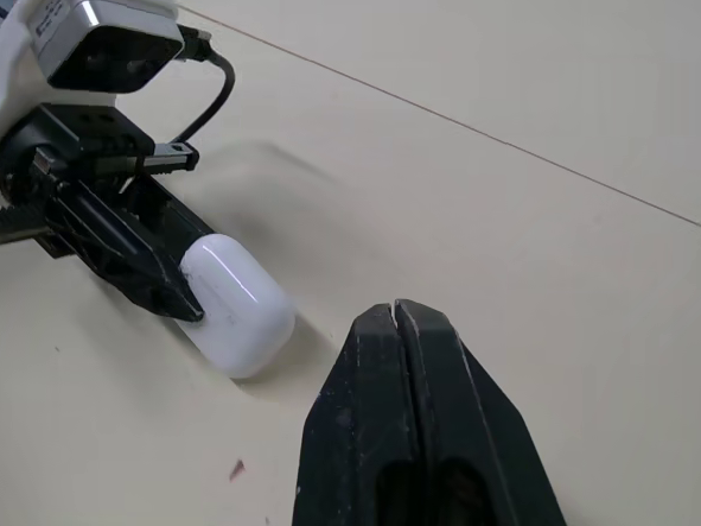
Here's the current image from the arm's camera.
Estimate the real-world distance between the case at (239, 303) and the spot at (443, 371). Measure in cm. Reply in plain English.
~12 cm
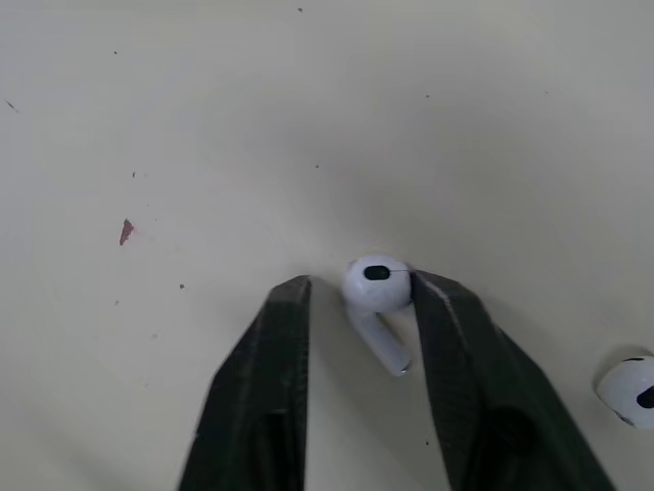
Estimate the real-world distance between the earbud at (376, 285) and the spot at (257, 223). Measure in cm. Reply in plain English.
~4 cm
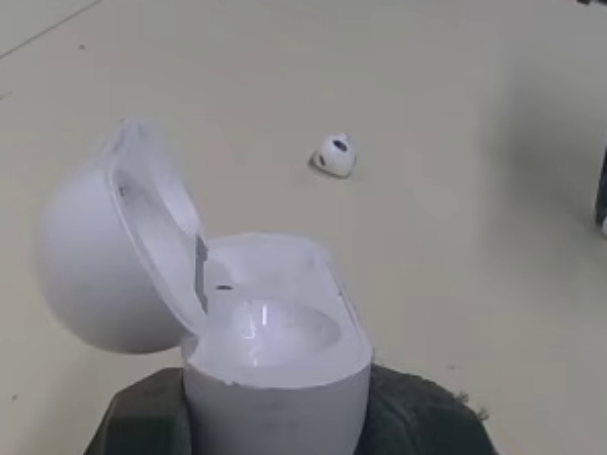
Estimate the real-world distance between the white earbud case at (265, 451) and the spot at (196, 268). Measure in cm. Reply in plain English.
~2 cm
